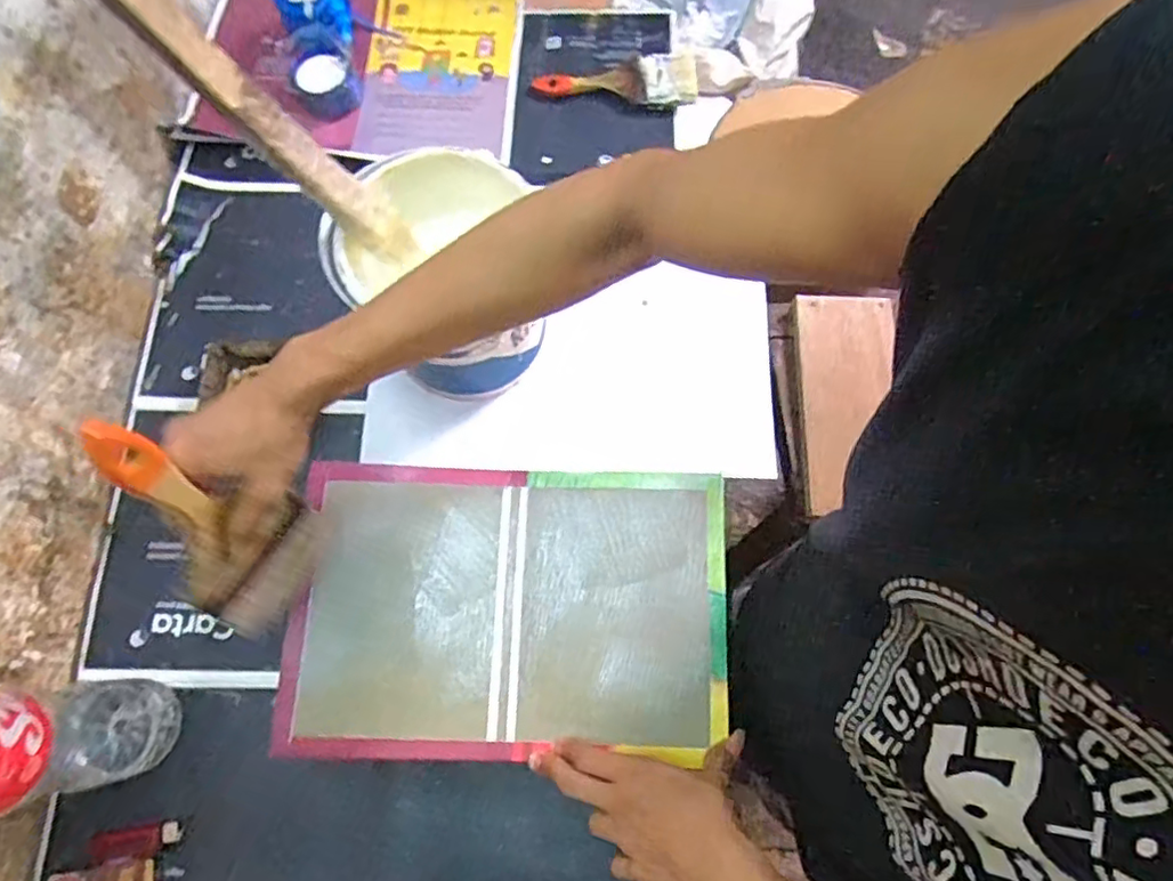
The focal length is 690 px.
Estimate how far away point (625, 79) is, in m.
0.86
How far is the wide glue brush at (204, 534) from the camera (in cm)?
44.7
